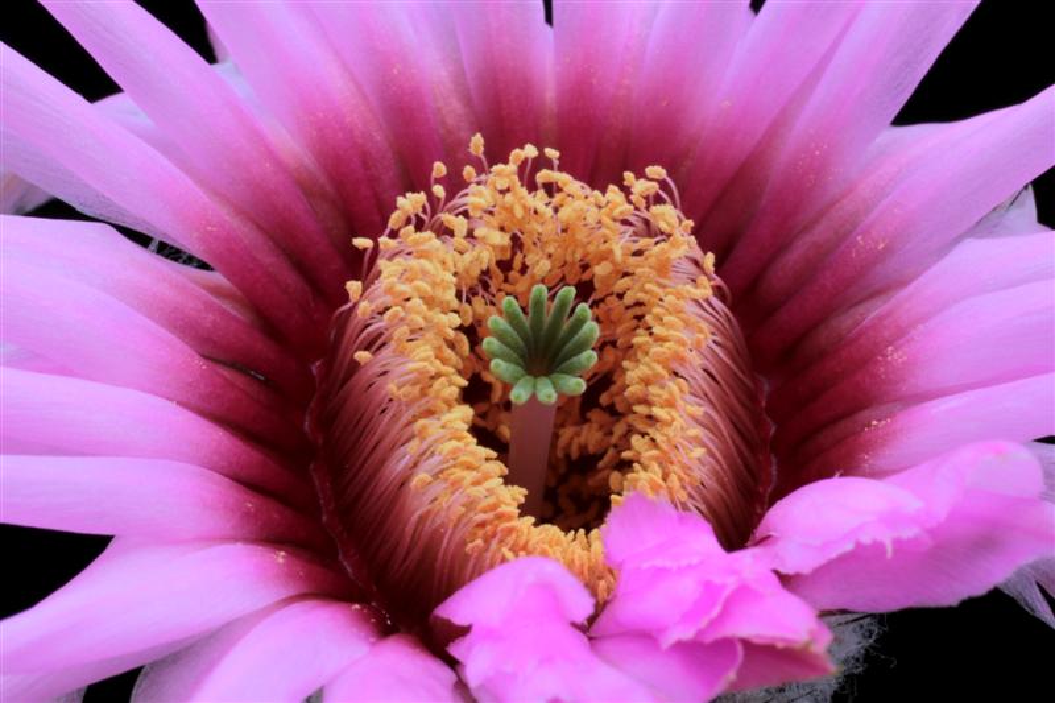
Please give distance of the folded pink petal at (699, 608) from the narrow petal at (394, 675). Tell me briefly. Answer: Around 1.8 cm, point to point.
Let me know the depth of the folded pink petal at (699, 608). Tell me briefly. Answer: Around 13.4 cm.
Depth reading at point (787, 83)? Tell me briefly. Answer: That's 16.8 cm.
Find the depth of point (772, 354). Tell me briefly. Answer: Maybe 17.2 cm.
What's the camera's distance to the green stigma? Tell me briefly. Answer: Depth: 15.9 cm.
